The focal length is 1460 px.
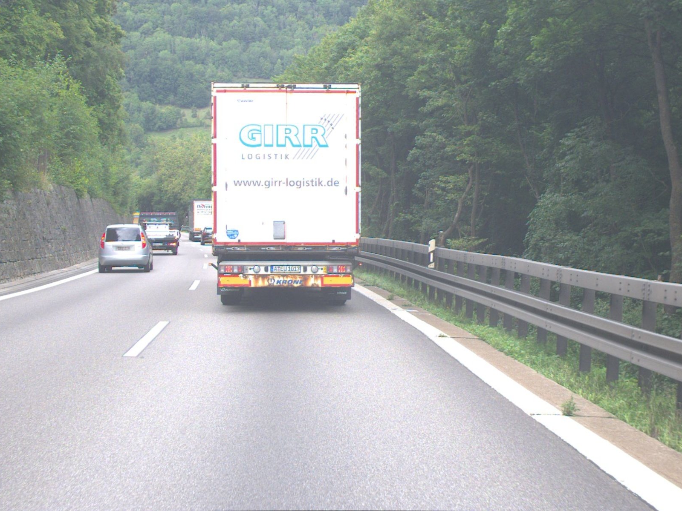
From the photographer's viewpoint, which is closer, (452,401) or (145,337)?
(452,401)

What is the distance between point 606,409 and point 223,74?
12.5 m

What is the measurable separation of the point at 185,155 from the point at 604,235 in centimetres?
1433

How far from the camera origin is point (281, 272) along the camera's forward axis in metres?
24.4

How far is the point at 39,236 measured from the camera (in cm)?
4326

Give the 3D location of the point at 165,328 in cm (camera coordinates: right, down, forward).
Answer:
(-253, 105, 2107)

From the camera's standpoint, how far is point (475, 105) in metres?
48.2

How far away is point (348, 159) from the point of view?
24.3 m

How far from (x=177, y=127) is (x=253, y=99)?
1.34 metres

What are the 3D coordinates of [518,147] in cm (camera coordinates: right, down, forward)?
(571, -343, 4702)

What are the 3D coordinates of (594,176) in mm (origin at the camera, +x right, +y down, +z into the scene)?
(5716, -1759, 32919)

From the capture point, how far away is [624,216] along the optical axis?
119ft

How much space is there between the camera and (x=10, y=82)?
130 feet

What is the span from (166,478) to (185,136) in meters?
15.9

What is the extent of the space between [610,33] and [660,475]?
24.9m

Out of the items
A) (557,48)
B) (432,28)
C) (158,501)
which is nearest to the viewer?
(158,501)

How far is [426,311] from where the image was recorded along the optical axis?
2605 centimetres

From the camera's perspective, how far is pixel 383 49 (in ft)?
227

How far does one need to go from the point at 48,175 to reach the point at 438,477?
4077 centimetres

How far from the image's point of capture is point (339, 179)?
24.3m

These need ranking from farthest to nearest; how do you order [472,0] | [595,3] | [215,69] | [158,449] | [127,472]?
[472,0]
[595,3]
[215,69]
[158,449]
[127,472]

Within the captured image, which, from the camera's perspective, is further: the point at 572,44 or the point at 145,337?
the point at 572,44

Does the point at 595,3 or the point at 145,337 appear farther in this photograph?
the point at 595,3
